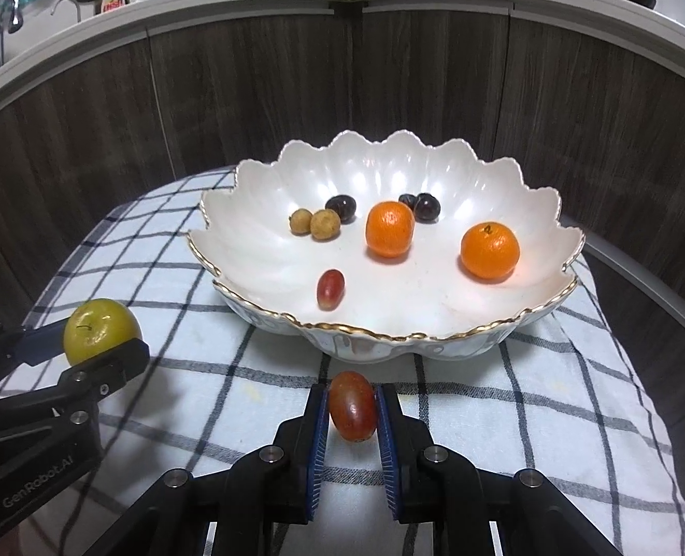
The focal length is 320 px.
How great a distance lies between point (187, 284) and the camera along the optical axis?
0.253 m

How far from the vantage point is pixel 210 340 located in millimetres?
207

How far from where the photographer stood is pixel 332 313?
0.698 feet

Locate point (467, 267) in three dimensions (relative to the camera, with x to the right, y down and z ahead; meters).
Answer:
(0.095, -0.009, 0.231)

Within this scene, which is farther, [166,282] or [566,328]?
[166,282]

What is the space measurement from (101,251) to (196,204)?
134 mm

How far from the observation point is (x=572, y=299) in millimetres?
215

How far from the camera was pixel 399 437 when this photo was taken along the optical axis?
0.262 ft

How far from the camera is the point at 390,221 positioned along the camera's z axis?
9.12 inches

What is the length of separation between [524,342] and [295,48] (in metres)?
0.673

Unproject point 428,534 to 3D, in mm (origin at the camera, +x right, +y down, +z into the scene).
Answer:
(39, 118, 109)

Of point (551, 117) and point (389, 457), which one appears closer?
point (389, 457)

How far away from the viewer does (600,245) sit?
15.27 inches

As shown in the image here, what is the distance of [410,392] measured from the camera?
0.172 meters

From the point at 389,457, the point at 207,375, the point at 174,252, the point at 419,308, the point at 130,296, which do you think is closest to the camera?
the point at 389,457

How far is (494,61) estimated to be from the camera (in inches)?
15.43

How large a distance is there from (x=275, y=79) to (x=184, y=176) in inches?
10.68

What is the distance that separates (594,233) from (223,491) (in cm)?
55.9

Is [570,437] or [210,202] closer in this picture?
[570,437]

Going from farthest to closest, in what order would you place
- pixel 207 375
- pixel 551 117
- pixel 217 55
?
pixel 217 55
pixel 551 117
pixel 207 375

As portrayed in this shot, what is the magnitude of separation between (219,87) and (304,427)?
0.624 m

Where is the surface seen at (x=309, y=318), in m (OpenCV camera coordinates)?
(-0.022, 0.027, 0.208)

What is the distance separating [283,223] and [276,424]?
187mm
